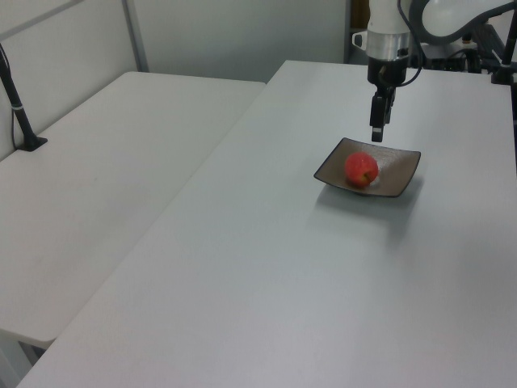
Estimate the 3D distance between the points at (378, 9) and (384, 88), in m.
0.151
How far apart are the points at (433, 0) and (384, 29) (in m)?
0.133
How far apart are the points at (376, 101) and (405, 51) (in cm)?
10.5
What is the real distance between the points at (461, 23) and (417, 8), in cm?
7.4
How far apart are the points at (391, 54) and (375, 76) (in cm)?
5.6
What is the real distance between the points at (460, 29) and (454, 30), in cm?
1.1
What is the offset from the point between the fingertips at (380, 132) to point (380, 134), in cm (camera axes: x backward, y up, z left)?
5.1, -1.1, 1.3
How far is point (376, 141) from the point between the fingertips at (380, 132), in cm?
5.5
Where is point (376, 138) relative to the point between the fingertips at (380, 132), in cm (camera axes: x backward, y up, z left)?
4.8, -1.9, 2.2
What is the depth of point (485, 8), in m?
0.769
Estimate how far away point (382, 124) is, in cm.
96.8
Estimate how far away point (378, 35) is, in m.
0.913
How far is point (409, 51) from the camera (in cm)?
93.3
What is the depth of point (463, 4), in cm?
76.9
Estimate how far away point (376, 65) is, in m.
0.950
